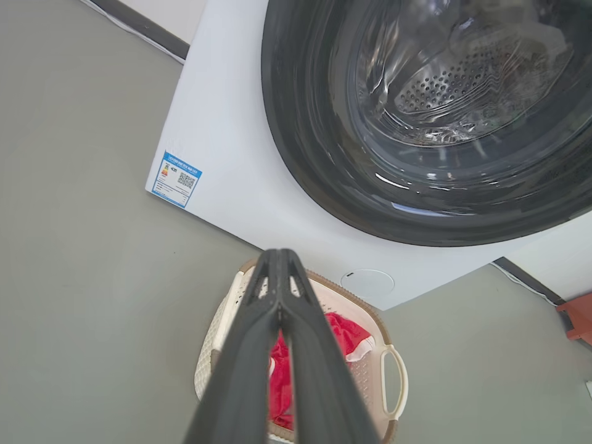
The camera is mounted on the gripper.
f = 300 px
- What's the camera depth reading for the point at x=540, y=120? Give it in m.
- ~0.407 meters
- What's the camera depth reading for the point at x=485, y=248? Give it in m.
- ~0.549 meters
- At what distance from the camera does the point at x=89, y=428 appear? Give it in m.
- ~0.369 meters
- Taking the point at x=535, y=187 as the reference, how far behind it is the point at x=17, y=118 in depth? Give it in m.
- ~0.108 meters
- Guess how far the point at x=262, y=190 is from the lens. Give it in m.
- ~0.527 meters
